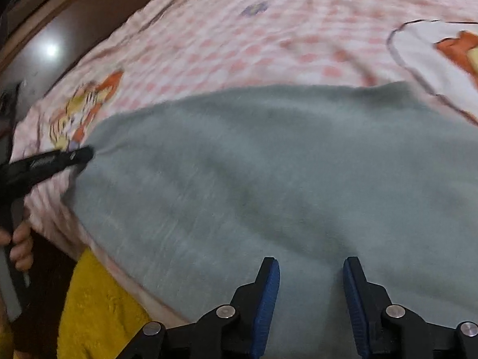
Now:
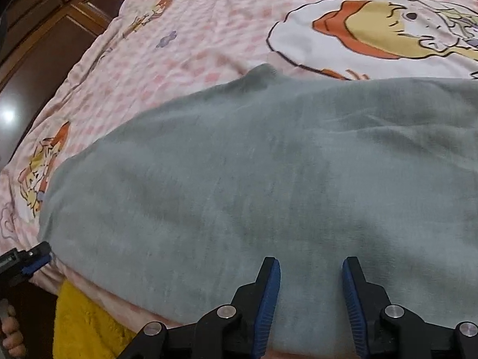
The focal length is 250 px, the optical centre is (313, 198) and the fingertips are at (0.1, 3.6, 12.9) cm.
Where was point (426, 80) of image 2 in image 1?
out of view
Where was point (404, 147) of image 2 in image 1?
out of view
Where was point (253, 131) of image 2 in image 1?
[402, 162]
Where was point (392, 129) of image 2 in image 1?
out of view
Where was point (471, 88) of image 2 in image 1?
out of view
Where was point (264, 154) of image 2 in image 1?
[418, 196]
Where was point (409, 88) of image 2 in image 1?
out of view
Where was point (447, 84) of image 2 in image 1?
out of view
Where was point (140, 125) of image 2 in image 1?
[235, 104]
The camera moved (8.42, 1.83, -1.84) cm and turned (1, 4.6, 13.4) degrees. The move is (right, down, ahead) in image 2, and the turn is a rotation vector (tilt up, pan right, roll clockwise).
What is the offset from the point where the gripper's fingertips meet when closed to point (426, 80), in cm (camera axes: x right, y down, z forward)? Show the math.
Same point in image 1: out of view, so can't triangulate
Depth ≈ 14.9 cm
Right of the camera ≈ 8.0 cm
Down from the camera ≈ -8.4 cm
Offset = (right, down, depth) - fingertips = (8.0, -8.4, 14.9) - (0.1, 3.6, 12.9) = (7.9, -12.0, 2.0) cm
Between the fingers? no
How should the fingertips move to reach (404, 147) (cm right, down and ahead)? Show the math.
Same point in image 1: out of view, so can't triangulate
Depth ≈ 14.2 cm
Right of the camera ≈ 5.5 cm
Down from the camera ≈ -3.1 cm
Offset = (right, down, depth) - fingertips = (5.5, -3.1, 14.2) - (0.1, 3.6, 12.9) = (5.4, -6.7, 1.3) cm
Between the fingers? no
